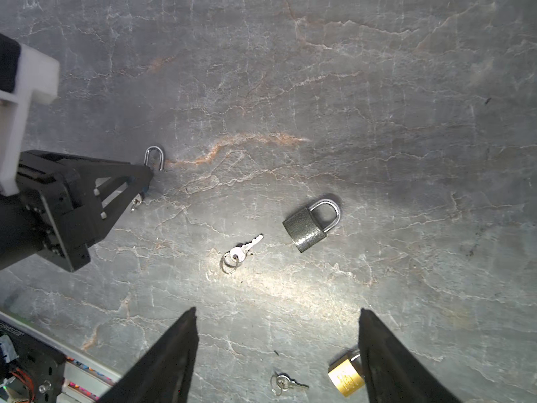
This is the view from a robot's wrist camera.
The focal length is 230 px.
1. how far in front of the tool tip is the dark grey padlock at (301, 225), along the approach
4.3 inches.
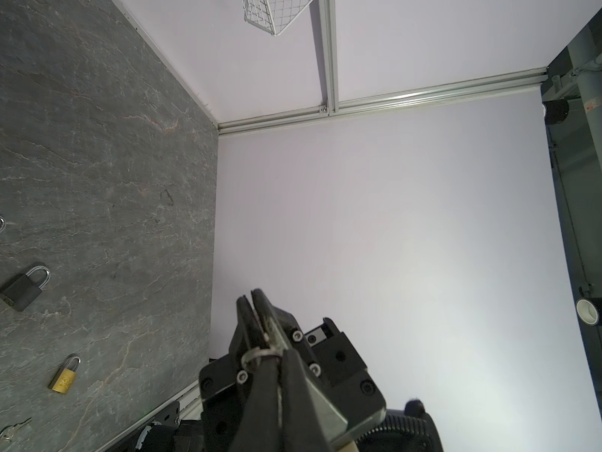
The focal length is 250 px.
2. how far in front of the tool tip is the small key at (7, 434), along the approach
3.9 inches.
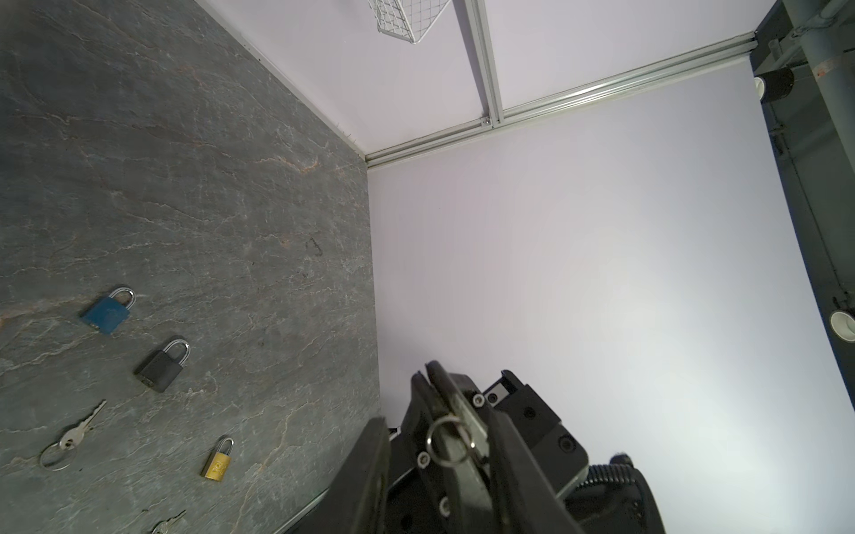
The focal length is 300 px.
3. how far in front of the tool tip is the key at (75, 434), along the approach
4.5 inches.
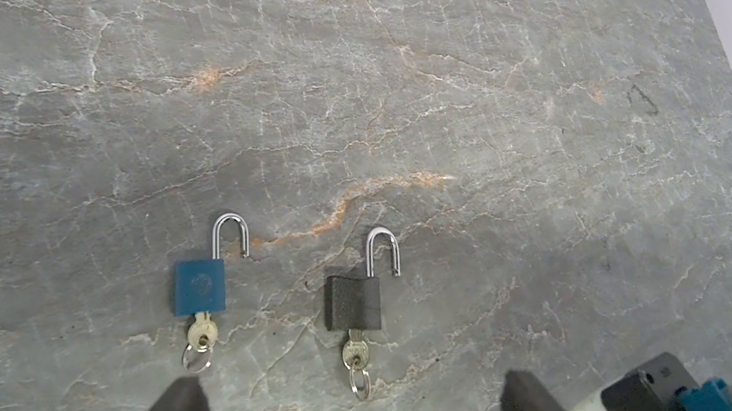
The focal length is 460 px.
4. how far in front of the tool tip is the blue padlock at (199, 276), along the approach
4.7 inches.
